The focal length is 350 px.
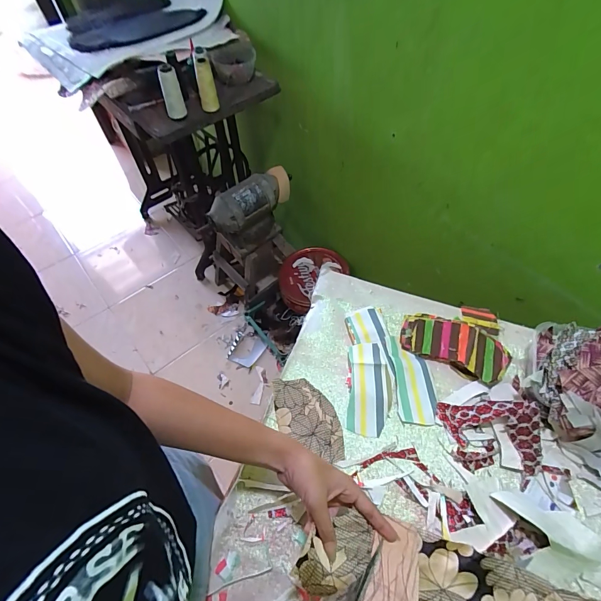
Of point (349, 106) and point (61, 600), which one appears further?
point (349, 106)

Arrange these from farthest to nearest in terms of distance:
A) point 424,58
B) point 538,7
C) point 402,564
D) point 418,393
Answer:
point 424,58 → point 538,7 → point 418,393 → point 402,564

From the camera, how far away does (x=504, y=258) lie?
81.3cm

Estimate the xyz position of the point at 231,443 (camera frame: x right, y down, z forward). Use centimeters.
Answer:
(-7.4, 15.4, 37.0)

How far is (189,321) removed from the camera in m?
1.471

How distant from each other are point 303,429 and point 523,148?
0.691 meters

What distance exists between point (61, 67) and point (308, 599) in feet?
4.416

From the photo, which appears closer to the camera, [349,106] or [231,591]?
[231,591]

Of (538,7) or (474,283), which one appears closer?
(538,7)

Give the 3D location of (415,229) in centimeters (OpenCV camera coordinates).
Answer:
(33.0, -19.9, 104.1)

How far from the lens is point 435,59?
2.549 ft

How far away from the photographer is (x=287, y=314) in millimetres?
1357

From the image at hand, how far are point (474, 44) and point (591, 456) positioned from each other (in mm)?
775

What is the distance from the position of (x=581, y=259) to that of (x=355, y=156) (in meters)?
0.675

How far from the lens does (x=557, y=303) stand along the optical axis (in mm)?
753

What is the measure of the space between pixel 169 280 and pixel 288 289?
60.6 centimetres

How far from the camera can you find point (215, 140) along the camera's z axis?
126.5 cm

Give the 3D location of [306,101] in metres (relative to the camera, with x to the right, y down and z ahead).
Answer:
(0.017, -0.586, 1.087)

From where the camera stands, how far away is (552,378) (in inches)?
18.08

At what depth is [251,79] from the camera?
0.976 metres

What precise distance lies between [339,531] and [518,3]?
3.071 feet

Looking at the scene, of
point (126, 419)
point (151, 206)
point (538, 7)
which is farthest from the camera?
point (151, 206)

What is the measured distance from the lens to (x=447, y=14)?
0.682 m
